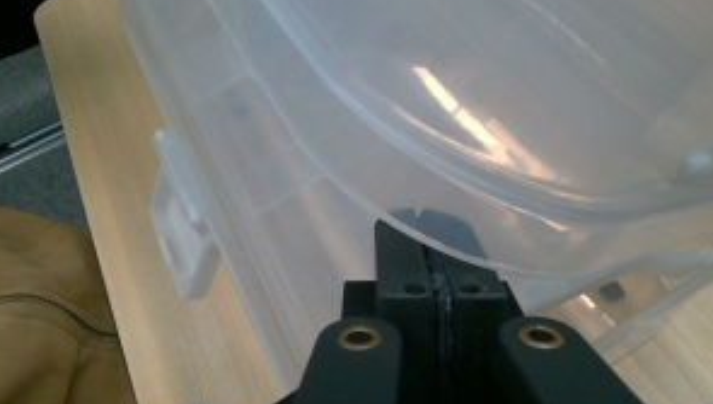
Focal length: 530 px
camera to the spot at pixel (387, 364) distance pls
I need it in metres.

0.064 meters

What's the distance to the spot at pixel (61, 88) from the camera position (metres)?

0.455 meters

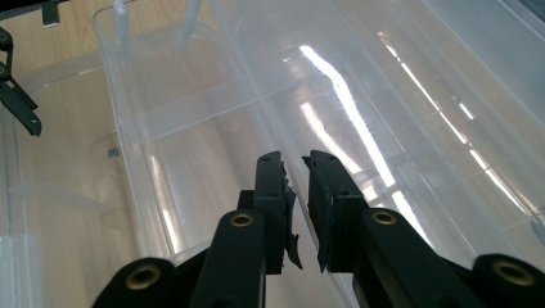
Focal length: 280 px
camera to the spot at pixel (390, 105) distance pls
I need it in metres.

0.332 meters

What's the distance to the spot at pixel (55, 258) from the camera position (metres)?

0.274 meters

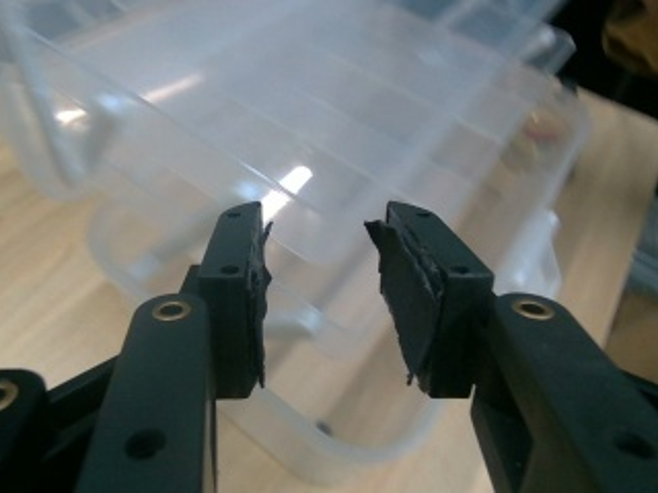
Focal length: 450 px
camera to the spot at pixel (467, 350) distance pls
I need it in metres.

0.086 meters

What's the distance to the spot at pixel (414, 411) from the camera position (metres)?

0.288 meters

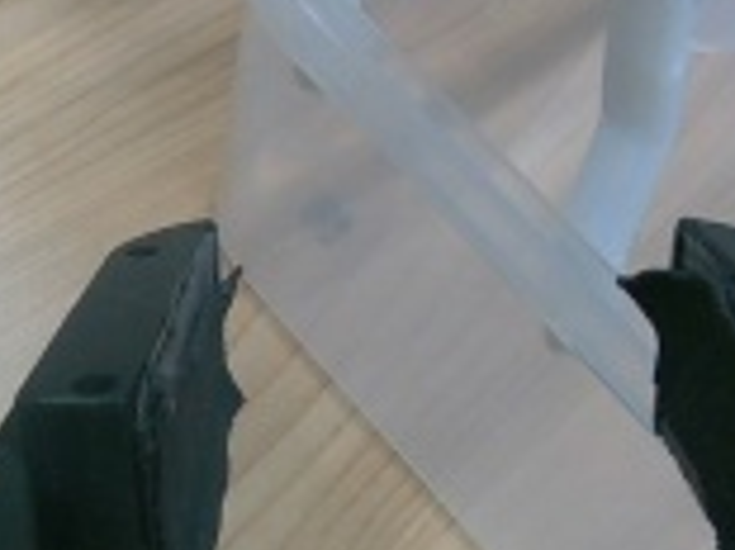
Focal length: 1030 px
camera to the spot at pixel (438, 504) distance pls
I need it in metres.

0.232 meters

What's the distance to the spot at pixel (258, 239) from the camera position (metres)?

0.232 meters

